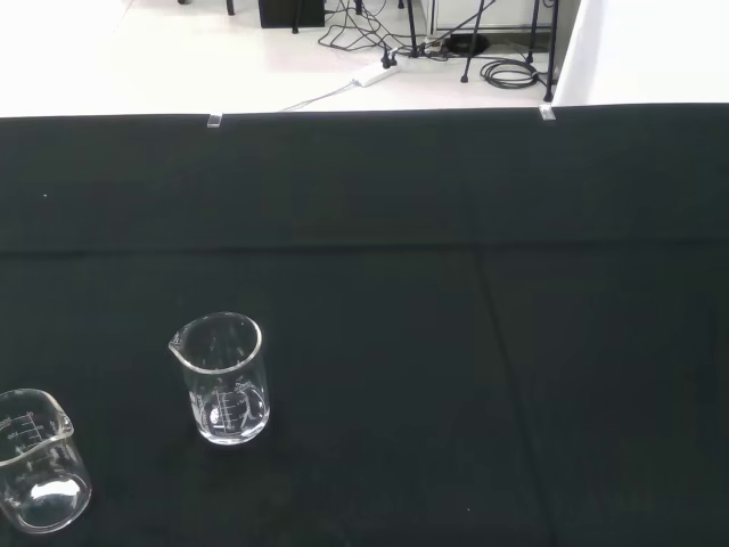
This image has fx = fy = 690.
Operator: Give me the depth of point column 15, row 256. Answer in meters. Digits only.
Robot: 0.787
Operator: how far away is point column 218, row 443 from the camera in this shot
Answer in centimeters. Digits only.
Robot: 59.6
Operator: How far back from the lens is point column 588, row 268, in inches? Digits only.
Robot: 30.6
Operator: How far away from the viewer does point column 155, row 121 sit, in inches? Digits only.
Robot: 40.5
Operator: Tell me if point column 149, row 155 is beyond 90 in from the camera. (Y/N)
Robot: N
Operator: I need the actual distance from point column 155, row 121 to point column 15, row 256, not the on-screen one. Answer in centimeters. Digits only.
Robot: 32.8
